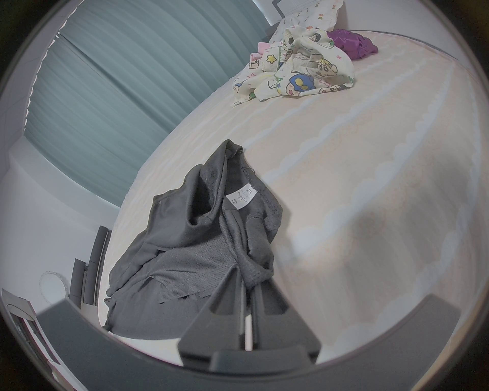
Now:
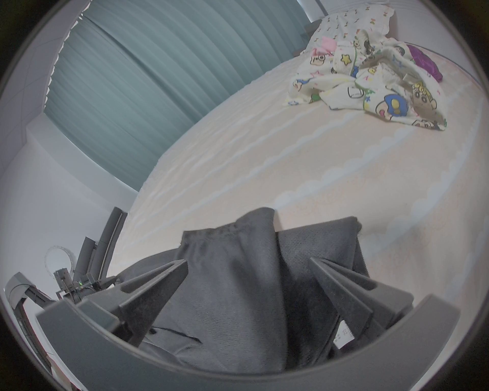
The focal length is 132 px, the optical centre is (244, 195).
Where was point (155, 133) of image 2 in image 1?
[132, 147]
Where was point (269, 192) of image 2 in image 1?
hidden
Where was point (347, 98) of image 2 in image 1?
[268, 90]
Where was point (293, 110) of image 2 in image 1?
[237, 108]
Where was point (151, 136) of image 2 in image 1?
[129, 151]
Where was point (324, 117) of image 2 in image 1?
[253, 108]
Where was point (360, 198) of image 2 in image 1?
[262, 152]
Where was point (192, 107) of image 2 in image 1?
[166, 118]
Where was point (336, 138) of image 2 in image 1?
[256, 120]
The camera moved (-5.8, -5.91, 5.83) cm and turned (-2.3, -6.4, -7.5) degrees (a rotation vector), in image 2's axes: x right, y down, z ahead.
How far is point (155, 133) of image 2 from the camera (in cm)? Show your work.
Same point in image 1: (132, 147)
Lens distortion: too large to triangulate
Estimated depth ≈ 136.0 cm
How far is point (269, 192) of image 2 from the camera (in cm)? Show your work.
Same point in image 1: hidden, so can't triangulate
Estimated depth ≈ 16.0 cm
